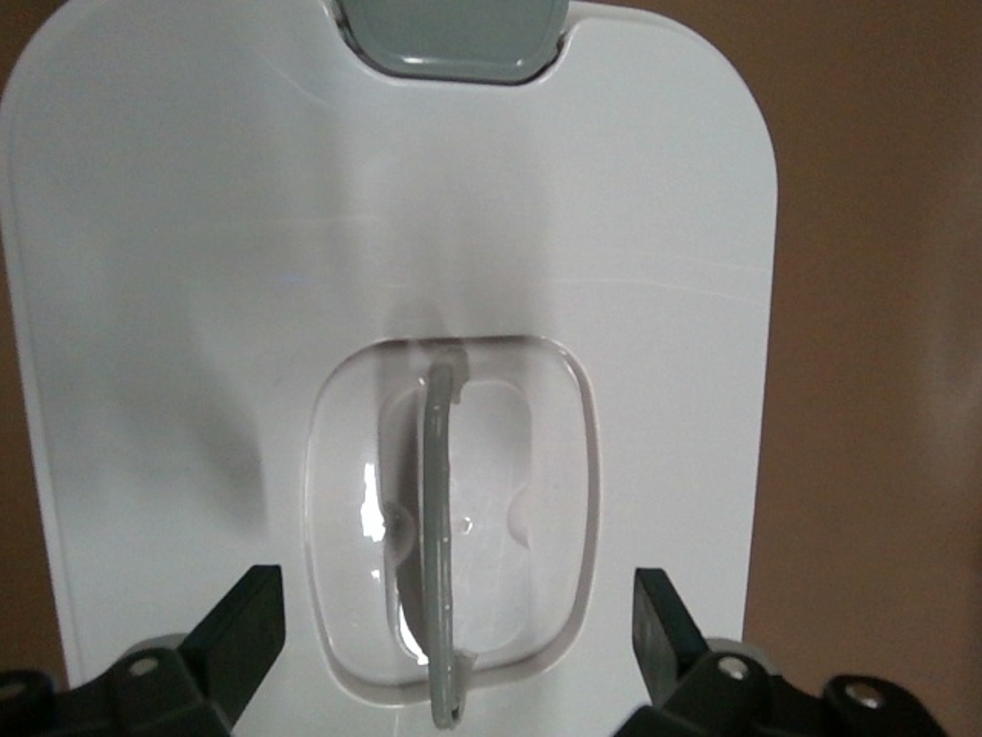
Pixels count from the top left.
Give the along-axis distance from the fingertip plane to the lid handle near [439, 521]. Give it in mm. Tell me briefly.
32 mm or so.
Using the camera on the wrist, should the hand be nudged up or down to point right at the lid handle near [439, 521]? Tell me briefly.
Up in the wrist-cam view.
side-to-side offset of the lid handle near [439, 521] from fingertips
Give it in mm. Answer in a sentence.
That's 8 mm left.
